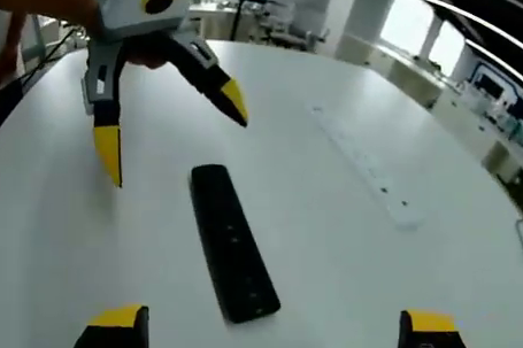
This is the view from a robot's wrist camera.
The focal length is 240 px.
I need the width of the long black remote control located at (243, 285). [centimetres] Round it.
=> 4
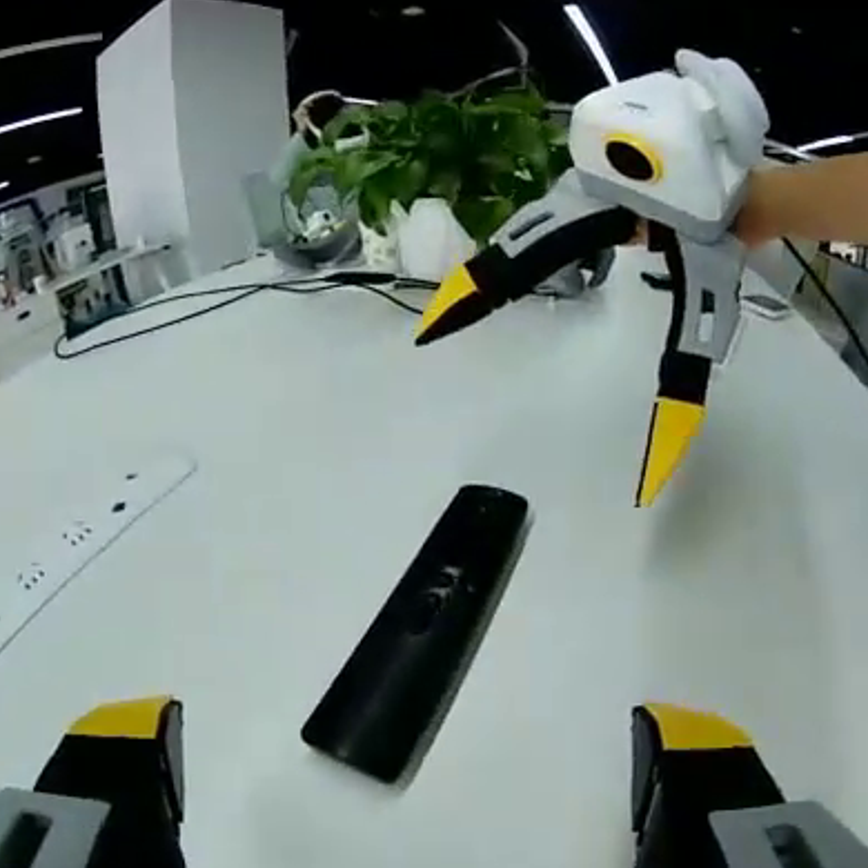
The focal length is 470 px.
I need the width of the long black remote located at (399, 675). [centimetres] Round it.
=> 4
